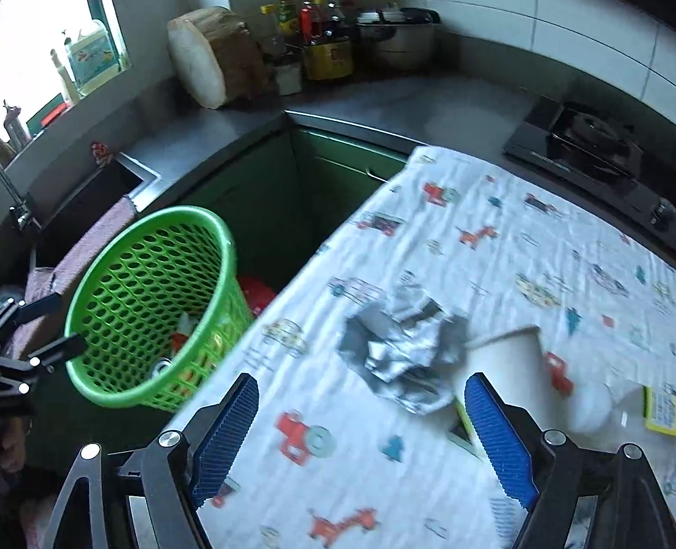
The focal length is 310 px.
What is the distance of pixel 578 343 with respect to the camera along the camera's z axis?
20.2 cm

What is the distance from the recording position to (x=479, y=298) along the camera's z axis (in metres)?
0.246

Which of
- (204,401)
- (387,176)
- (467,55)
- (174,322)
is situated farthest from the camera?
(467,55)

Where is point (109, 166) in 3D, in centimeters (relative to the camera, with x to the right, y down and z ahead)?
(-64.4, -31.4, 64.7)

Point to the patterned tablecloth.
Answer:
(460, 236)

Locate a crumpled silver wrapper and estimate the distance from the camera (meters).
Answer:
(405, 351), 0.177 meters

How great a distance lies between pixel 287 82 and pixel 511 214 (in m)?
0.607

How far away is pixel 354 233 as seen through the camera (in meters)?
0.312

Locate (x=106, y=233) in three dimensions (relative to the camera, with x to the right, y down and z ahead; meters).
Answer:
(-0.410, -0.080, 0.426)

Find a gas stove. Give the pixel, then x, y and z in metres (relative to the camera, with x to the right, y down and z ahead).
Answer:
(590,142), at (0.469, -0.267, 0.395)

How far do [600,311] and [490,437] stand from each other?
0.802ft

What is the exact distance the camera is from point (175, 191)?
489 millimetres

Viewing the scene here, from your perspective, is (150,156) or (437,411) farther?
(150,156)

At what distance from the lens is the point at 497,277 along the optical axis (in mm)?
256

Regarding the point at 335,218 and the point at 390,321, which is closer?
the point at 390,321

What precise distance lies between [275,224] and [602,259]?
2.213ft

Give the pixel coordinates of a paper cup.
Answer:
(515,371)

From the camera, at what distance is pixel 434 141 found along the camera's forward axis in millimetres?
443

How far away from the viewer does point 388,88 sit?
0.610 m

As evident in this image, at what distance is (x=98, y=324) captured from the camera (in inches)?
13.29

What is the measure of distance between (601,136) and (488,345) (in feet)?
1.809
